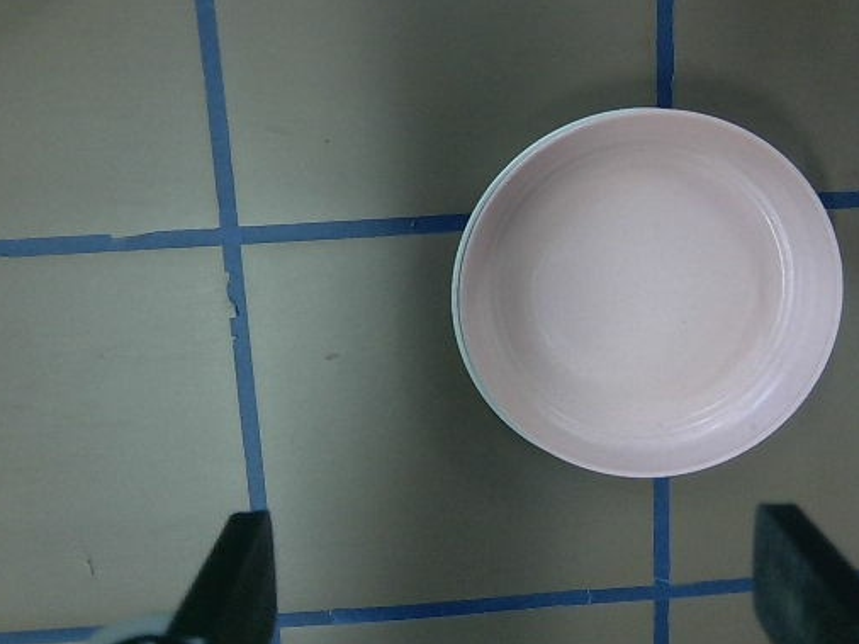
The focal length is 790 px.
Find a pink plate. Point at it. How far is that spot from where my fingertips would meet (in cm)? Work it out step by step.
Where the fingertips would meet: at (508, 525), depth: about 16.0 cm
Pink plate: at (649, 294), depth: about 44.7 cm
Forward = object depth - fingertip depth = 44.7 - 16.0 = 28.7 cm
Right of the fingertips: about 10.2 cm
Down from the fingertips: about -2.8 cm
Total distance = sqrt(forward^2 + right^2 + down^2) = sqrt(28.7^2 + 10.2^2 + (-2.8)^2) = 30.6 cm
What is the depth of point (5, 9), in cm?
40.7
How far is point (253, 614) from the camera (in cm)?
13.3
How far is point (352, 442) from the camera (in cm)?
46.3
